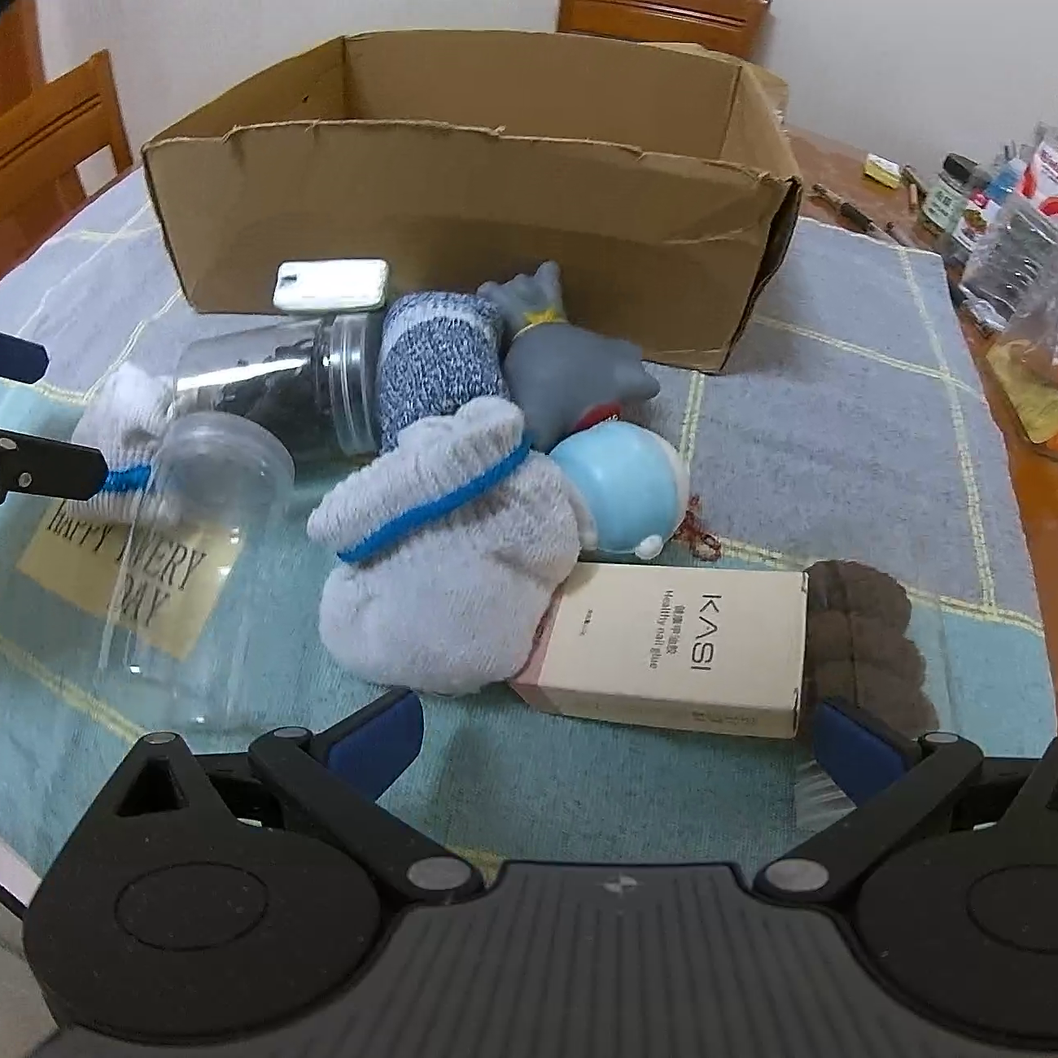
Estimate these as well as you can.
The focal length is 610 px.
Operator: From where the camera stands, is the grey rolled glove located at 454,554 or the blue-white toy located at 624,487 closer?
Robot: For the grey rolled glove located at 454,554 versus the blue-white toy located at 624,487, closer to the camera is the grey rolled glove.
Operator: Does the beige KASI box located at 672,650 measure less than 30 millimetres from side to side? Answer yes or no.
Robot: No.
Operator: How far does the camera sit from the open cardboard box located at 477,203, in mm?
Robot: Measured from the camera, the open cardboard box located at 477,203 is 197 millimetres away.
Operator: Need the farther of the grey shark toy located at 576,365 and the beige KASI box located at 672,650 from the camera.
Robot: As for the grey shark toy located at 576,365 and the beige KASI box located at 672,650, the farther away is the grey shark toy.
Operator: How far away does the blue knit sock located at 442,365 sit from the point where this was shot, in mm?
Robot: The camera is separated from the blue knit sock located at 442,365 by 174 millimetres.
